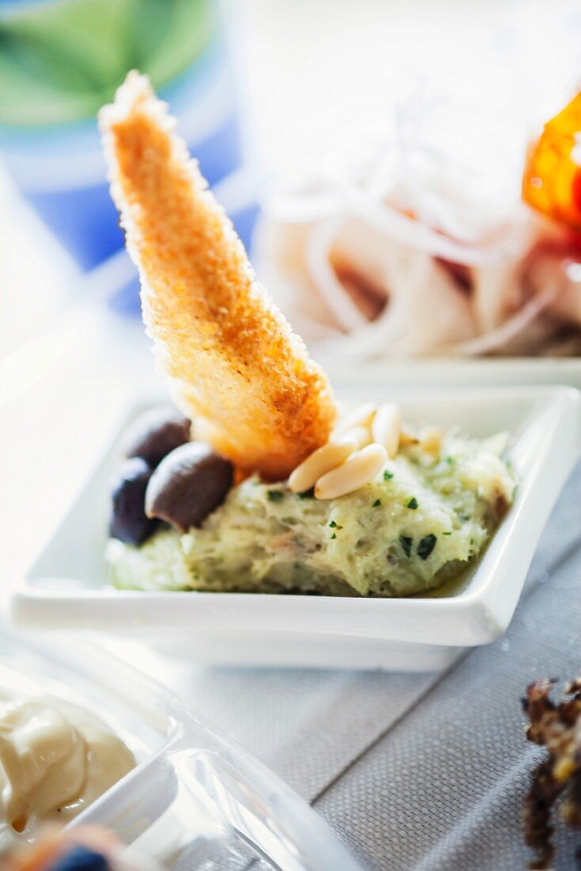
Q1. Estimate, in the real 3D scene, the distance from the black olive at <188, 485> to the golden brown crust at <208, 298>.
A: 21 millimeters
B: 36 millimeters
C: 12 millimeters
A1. B

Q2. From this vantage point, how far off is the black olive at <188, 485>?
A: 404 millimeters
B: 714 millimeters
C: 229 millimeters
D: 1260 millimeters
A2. C

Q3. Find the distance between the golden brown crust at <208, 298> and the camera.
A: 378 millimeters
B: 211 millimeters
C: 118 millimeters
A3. B

